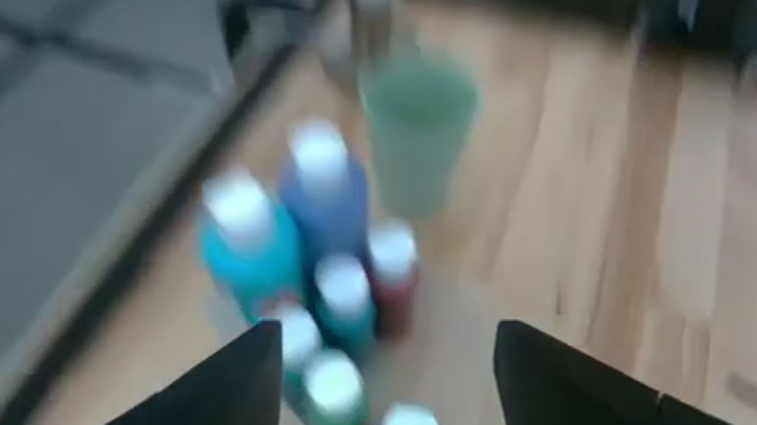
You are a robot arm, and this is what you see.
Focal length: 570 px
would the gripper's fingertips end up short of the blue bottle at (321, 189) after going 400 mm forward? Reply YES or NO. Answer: NO
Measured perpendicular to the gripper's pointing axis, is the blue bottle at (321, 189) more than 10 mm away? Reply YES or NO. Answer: YES
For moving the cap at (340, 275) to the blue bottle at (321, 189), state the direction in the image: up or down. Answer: Up
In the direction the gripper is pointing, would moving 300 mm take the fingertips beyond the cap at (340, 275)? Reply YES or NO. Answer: YES
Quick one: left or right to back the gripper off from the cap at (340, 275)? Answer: Right
